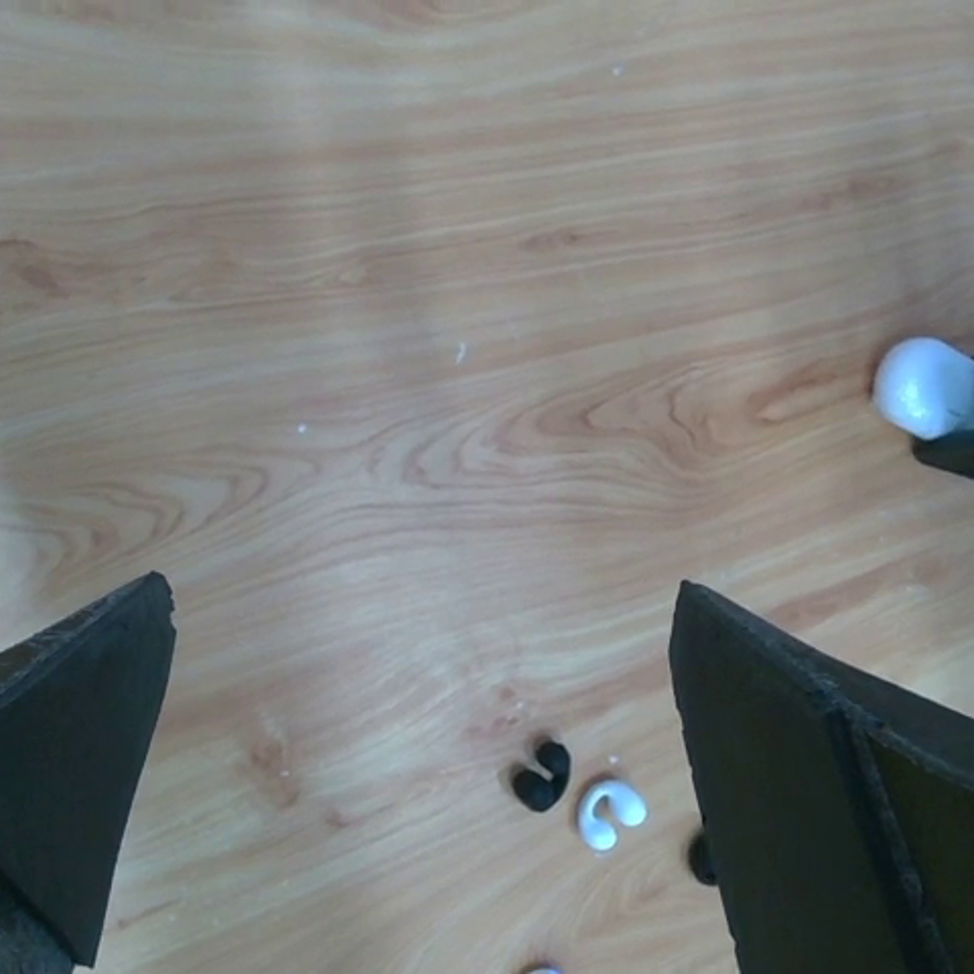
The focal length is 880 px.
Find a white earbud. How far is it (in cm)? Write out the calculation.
Position in the image: (615, 792)
Edges: (583, 838), (632, 789)
Span in pixels = √((632 - 583)² + (838 - 789)²) = 69 px
Real span ≈ 2.7 cm
Distance from the camera = focal length · real span / span in pixels = 880 · 2.7 / 69 = 34.4 cm
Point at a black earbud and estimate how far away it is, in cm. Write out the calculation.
Position in the image: (538, 790)
Edges: (524, 802), (565, 751)
Span in pixels = √((565 - 524)² + (802 - 751)²) = 65 px
Real span ≈ 2.5 cm
Distance from the camera = focal length · real span / span in pixels = 880 · 2.5 / 65 = 33.8 cm
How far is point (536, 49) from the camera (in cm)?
31.9
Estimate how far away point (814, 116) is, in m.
0.37
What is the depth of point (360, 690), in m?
0.31
